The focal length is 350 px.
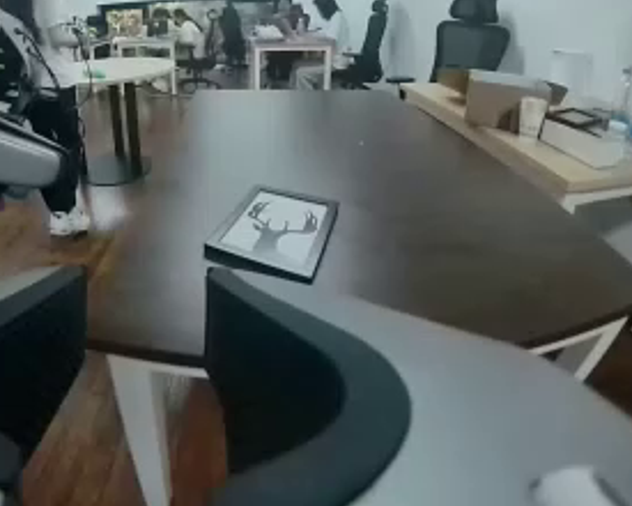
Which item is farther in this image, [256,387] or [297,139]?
[297,139]

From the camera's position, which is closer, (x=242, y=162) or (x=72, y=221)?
(x=242, y=162)

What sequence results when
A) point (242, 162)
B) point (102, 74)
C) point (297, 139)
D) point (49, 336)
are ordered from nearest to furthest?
point (49, 336) < point (242, 162) < point (297, 139) < point (102, 74)

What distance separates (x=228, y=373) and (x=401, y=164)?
74.0 centimetres

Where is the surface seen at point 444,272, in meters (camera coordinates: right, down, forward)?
(0.168, 0.030, 0.510)

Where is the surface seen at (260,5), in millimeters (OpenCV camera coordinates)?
(-483, -3178, 3880)

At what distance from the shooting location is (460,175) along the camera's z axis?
0.77 metres

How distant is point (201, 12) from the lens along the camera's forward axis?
363.8cm

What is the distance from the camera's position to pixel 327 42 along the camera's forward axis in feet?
9.37

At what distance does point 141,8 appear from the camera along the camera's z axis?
3356mm

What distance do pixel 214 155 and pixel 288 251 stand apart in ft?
1.11

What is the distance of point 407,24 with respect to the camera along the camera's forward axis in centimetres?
283.8

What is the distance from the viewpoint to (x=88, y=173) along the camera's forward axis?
1850 mm

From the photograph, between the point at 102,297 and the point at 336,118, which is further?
the point at 336,118

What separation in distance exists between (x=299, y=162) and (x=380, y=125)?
14.80 inches

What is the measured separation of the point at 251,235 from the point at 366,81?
329.4 cm

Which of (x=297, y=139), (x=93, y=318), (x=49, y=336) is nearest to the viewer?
(x=49, y=336)

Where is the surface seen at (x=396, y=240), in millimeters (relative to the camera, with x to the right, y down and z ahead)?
(115, -15, 554)

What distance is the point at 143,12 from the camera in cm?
338.7

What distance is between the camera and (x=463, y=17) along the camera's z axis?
6.363 ft

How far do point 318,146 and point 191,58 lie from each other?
11.789 feet

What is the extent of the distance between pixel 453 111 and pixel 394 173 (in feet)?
1.83

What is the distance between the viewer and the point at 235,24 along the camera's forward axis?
377.3 centimetres
